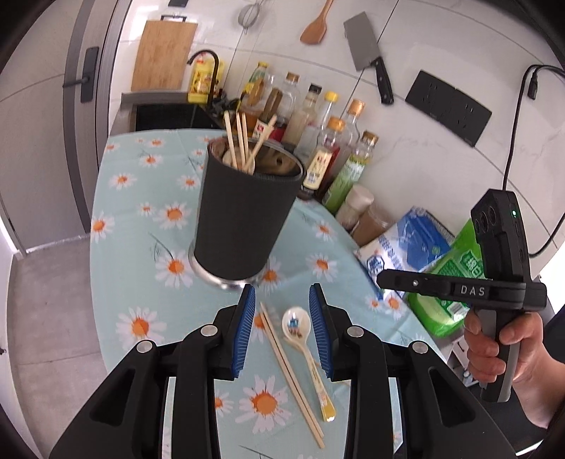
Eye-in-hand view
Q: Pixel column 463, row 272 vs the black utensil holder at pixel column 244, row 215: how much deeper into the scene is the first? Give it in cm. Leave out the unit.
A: 8.7
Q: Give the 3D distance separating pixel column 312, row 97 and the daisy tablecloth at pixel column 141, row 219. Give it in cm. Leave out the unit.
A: 47.6
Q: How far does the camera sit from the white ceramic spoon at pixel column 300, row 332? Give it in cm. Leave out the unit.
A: 26.0
